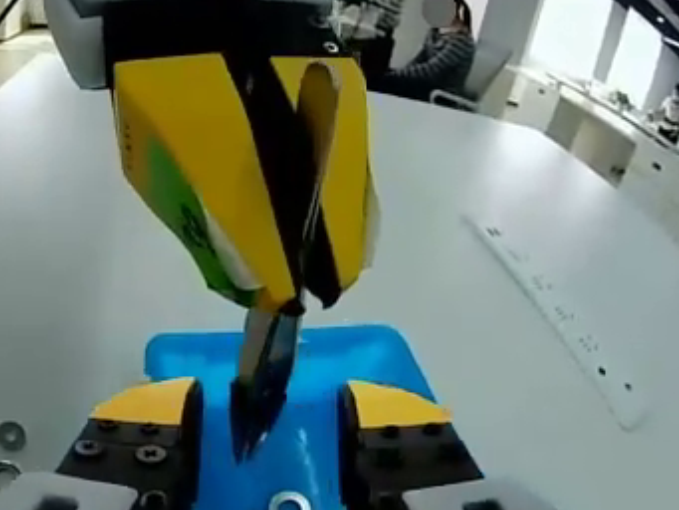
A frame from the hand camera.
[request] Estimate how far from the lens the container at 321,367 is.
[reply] 8.2 inches.
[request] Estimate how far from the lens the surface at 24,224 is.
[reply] 9.8 inches.
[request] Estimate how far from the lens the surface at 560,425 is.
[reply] 9.9 inches.
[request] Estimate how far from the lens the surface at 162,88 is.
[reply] 2.4 inches.
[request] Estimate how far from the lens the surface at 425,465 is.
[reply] 3.0 inches.
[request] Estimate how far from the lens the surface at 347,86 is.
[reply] 3.2 inches.
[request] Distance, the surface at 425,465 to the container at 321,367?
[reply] 5.3 inches.
